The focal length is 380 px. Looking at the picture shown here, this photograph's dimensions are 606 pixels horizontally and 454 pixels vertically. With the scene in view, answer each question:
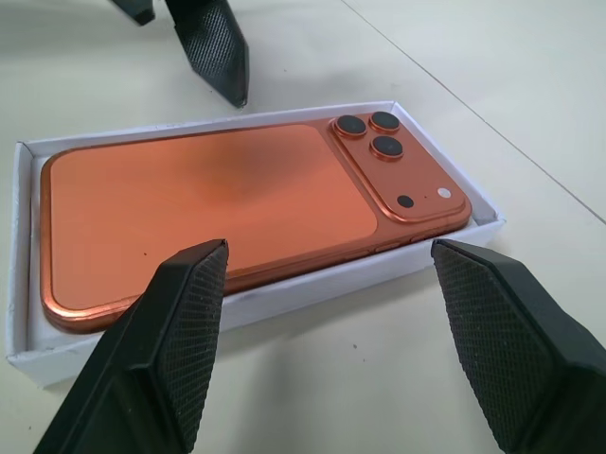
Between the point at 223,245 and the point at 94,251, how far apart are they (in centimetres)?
4.8

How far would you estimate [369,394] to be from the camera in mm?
129

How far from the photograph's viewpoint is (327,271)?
137mm

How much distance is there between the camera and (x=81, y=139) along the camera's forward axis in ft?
0.529

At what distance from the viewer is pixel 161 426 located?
6.1 centimetres

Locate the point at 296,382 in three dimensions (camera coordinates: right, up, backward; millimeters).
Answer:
(0, -55, -131)

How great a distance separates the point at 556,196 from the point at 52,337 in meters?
0.262

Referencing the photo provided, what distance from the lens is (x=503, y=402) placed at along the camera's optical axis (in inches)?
2.71

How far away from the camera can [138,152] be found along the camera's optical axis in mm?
160

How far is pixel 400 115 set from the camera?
0.219 meters

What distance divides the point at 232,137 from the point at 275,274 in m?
0.078

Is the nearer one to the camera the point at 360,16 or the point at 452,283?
the point at 452,283

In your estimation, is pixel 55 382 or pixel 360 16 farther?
pixel 360 16

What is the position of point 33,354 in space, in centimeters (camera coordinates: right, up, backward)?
(-7.5, -3.7, -10.5)

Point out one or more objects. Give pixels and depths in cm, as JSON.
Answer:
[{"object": "shallow white box", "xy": [283, 288], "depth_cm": 13.1}]

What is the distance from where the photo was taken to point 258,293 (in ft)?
0.416

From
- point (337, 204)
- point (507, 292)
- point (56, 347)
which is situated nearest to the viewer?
point (507, 292)
